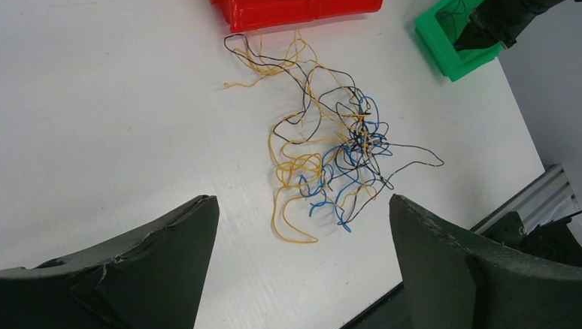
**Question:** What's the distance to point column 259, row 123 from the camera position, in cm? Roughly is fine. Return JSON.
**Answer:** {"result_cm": 40}

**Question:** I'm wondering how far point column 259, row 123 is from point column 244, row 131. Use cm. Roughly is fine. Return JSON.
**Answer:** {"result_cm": 2}

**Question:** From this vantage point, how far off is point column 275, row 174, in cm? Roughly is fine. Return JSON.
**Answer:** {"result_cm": 40}

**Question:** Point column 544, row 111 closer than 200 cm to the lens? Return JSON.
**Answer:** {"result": true}

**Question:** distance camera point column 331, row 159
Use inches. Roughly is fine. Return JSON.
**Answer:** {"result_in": 17}

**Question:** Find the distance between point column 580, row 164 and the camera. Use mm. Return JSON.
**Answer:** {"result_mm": 634}

